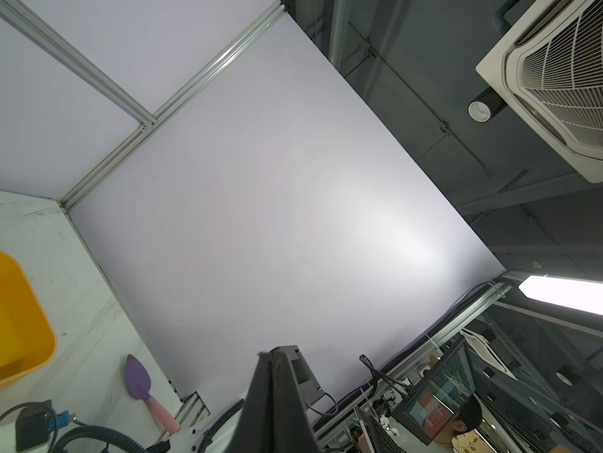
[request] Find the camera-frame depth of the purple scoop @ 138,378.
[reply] around 0.602 meters
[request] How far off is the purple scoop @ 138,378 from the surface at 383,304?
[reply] around 0.682 meters
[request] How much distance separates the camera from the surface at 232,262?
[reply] around 0.786 meters
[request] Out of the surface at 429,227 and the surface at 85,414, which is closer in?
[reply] the surface at 85,414
